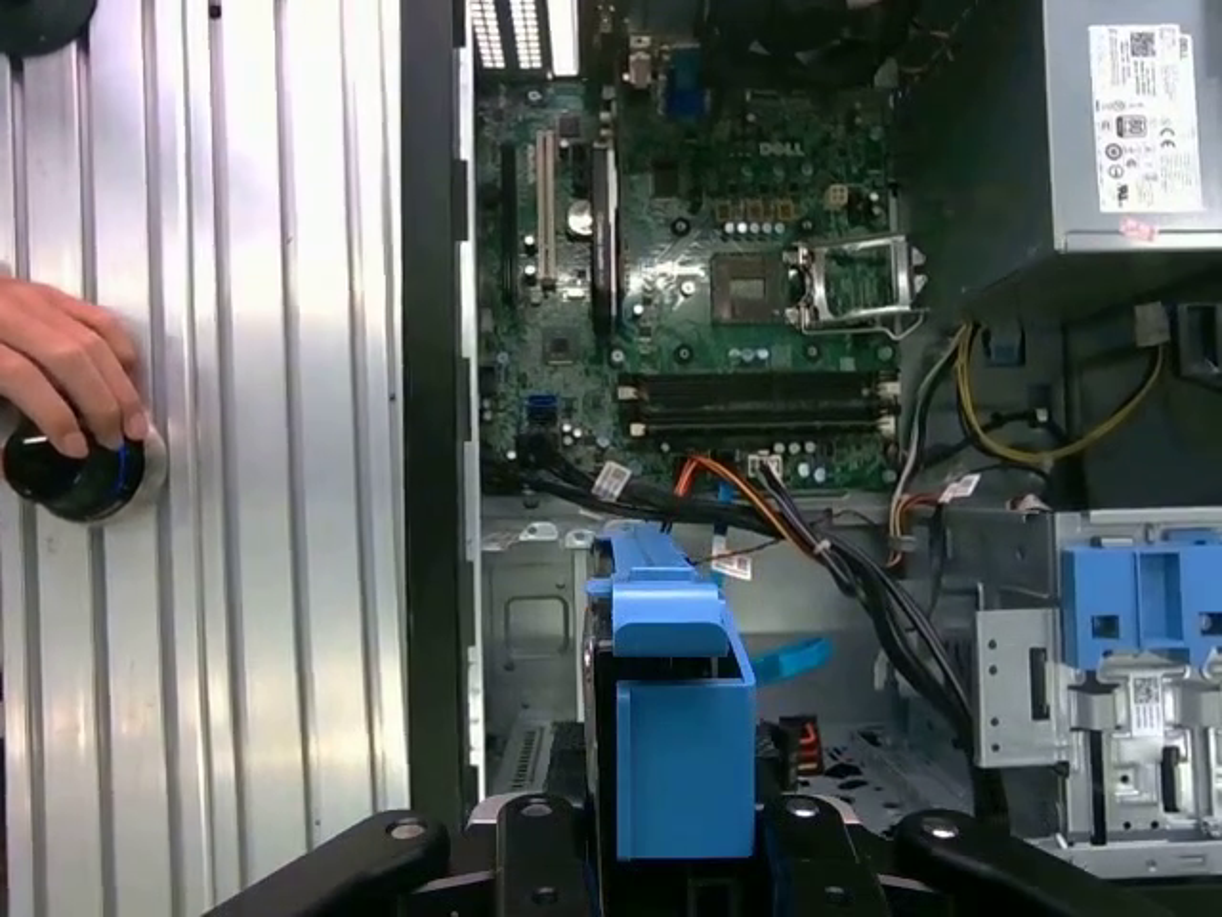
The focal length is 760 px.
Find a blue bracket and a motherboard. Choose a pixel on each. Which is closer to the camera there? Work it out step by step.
Blue bracket: at (684, 730), depth ≈ 11.3 cm
Motherboard: at (694, 272), depth ≈ 44.2 cm
Compare the depths: 11.3 < 44.2
Closer: blue bracket
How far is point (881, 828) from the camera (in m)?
0.334
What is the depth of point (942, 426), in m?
0.451
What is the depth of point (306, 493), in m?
0.452
